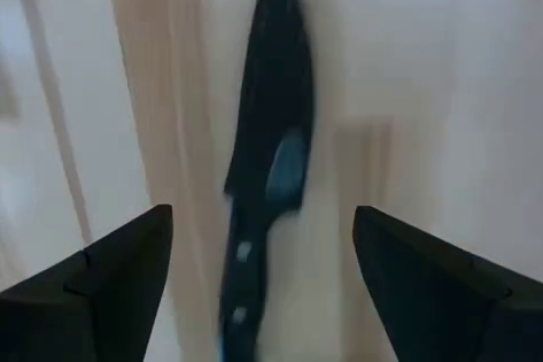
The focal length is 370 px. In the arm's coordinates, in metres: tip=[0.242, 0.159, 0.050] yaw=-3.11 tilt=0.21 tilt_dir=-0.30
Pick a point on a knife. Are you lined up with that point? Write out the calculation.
Knife: at (265, 179)
Where the gripper would land: (277, 173)
Error right in the picture ≈ -0.005 m
Error up in the picture ≈ -0.003 m
Picture right, in the arm's axes = (cos(yaw), sin(yaw)) = (cos(-3.11), sin(-3.11)) = (-1.000, -0.032)
Picture up, in the arm's axes = (-sin(yaw), cos(yaw)) = (0.032, -1.000)
Move = error right × picture right + error up × picture up = -0.005 × (-1.000, -0.032) + (-0.003) × (0.032, -1.000) = (0.005, 0.003) m
Target = tip + move = (0.242, 0.159) + (0.005, 0.003) = (0.247, 0.162) m
Distance to move = √(0.005² + 0.003²) = 0.006 m
Lined up (within 0.02 m)? 0.006 < 0.02, so yes
